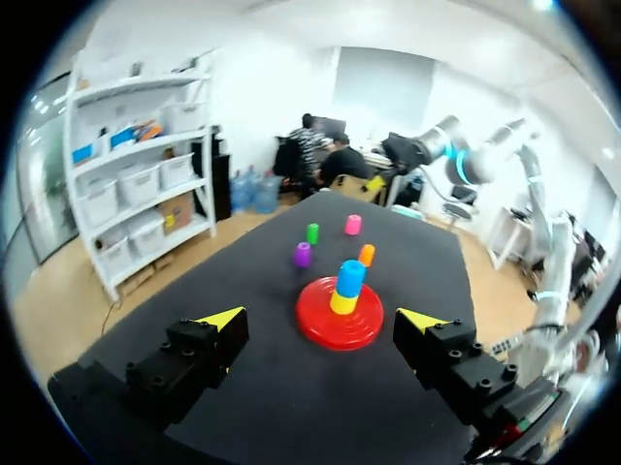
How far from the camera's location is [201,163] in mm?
1450

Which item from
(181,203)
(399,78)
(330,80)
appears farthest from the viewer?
(330,80)

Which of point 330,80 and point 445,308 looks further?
point 330,80

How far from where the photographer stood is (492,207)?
204.1 cm

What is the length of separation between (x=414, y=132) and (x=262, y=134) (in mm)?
2119

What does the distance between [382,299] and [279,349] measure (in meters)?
0.252

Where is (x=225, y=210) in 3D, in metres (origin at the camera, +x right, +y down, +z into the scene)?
(-0.970, -0.267, 1.930)

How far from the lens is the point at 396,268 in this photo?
54.0 cm

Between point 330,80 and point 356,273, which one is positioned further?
point 330,80

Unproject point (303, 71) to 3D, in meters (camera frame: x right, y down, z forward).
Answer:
(-0.249, -2.436, 2.269)

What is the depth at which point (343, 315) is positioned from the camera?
0.356 meters

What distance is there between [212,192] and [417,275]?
182.3 cm

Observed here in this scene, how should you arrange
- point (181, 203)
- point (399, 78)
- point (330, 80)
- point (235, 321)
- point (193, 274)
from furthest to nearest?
point (330, 80), point (399, 78), point (181, 203), point (193, 274), point (235, 321)

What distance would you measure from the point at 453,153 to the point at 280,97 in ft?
8.408

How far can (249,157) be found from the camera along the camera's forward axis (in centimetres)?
231.3

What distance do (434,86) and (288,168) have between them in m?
2.266

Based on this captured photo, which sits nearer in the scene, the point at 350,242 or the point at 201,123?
the point at 350,242

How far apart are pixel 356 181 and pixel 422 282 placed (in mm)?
1173

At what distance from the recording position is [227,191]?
6.119 feet

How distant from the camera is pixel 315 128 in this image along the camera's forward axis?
96.96 inches

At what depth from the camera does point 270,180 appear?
2.034 m

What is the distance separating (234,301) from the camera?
1.210 feet

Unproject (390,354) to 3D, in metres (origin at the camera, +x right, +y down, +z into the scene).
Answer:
(0.128, 0.213, 0.312)
